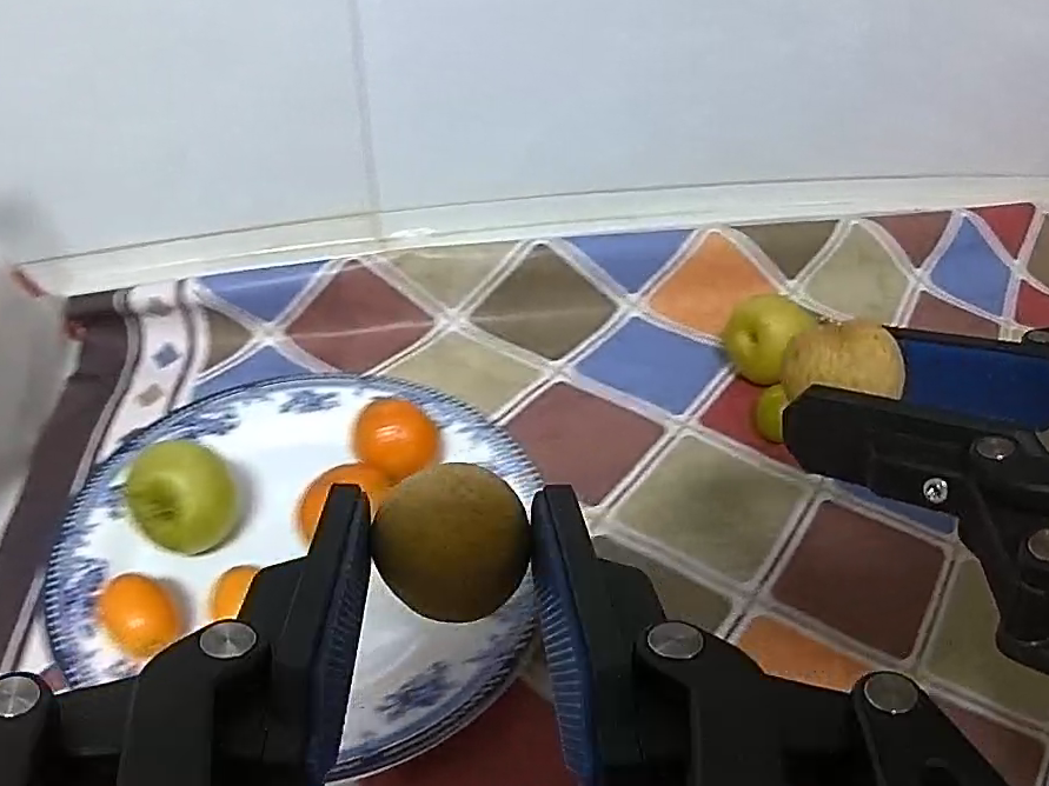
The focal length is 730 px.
**The brownish-yellow round fruit at (455, 528) — how wide is it in reality? A rough figure will do.**
3 centimetres

**The brownish-yellow round fruit at (455, 528) or the large green apple at (179, 491), which one's closer?**
the brownish-yellow round fruit

